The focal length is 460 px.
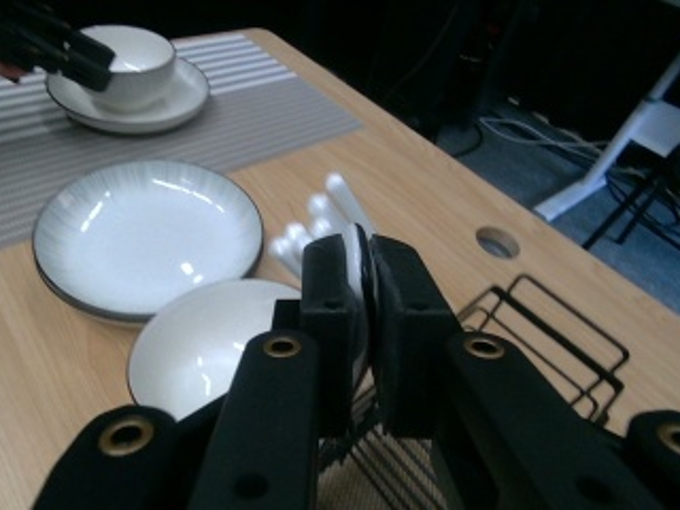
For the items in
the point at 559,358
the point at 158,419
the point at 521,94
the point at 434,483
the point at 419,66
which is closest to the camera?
the point at 158,419

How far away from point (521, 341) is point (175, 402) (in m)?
0.30

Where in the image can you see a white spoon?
(341, 200)

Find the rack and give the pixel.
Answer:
[549, 341]

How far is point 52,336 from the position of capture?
1.065ft

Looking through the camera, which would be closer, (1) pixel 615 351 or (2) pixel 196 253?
(2) pixel 196 253

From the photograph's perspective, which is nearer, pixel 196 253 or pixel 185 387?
pixel 185 387

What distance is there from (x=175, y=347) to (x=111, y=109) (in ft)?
1.18

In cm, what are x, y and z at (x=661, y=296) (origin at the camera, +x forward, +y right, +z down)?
(149.5, 99.7, 12.9)

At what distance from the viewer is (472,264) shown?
1.571 feet

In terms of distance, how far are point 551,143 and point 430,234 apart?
1.77 metres

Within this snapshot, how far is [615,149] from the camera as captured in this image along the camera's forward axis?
169.7 centimetres

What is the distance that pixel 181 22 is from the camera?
1.49 metres

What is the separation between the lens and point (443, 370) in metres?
0.07

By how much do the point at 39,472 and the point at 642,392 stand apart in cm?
46.3

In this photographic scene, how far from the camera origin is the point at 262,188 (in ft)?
1.61

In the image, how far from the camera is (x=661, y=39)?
177.2cm

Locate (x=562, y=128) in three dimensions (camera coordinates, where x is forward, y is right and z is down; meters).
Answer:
(2.145, 0.998, -0.572)

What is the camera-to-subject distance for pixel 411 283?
86 millimetres
